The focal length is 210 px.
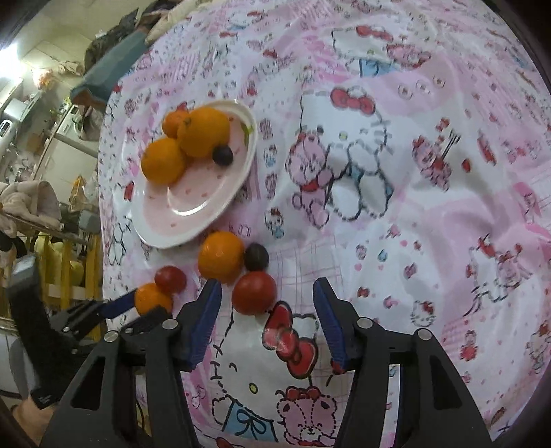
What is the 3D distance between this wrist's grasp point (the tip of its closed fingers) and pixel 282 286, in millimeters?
31

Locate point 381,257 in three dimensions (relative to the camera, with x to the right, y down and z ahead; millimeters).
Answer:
(78, 19, 128)

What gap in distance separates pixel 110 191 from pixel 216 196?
1.057 ft

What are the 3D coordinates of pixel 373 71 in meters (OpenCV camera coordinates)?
(0.114, -0.169, 0.158)

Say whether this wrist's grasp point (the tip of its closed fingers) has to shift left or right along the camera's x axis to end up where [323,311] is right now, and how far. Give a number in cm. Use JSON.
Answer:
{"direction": "right", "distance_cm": 2.6}

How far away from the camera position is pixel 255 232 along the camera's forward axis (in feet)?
0.589

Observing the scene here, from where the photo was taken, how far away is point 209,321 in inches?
3.58

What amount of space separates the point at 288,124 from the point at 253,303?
16.5 centimetres

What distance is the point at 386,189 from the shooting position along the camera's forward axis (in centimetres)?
14.3

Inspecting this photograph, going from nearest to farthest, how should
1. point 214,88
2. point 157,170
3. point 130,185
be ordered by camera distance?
point 157,170, point 214,88, point 130,185

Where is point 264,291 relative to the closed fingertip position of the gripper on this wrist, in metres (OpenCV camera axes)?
(-0.003, 0.008, 0.018)

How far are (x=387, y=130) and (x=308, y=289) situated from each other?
0.475 ft

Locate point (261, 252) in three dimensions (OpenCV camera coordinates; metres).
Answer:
(-0.004, 0.018, 0.166)

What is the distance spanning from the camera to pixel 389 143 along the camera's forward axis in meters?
0.142

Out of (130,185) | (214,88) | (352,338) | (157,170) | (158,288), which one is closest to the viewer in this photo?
(352,338)

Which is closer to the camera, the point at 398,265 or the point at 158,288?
the point at 398,265

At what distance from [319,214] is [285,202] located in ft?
0.092

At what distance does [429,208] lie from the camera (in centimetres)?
12.2

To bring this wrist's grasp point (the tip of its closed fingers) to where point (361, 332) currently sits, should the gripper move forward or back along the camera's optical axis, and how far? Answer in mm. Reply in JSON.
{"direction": "back", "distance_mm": 61}

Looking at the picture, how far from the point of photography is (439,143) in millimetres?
122

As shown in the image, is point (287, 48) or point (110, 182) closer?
point (287, 48)

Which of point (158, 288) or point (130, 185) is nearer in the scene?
point (158, 288)

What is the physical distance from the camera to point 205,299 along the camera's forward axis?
9.4 centimetres

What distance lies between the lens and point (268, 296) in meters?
0.148

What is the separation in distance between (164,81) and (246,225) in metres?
0.409

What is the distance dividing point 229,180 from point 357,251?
14.5 cm

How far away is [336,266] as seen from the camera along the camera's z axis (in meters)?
0.141
